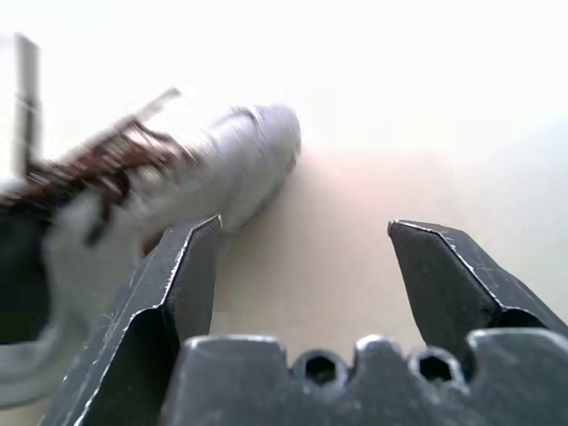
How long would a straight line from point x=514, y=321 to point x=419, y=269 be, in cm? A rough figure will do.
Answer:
3cm
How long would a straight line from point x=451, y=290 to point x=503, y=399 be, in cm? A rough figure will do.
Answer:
3cm
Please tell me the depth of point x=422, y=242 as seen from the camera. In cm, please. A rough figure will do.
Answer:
8cm
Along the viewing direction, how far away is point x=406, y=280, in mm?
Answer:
96mm
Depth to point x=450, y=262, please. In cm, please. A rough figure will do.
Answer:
7cm
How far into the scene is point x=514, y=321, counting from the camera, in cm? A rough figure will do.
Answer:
6cm
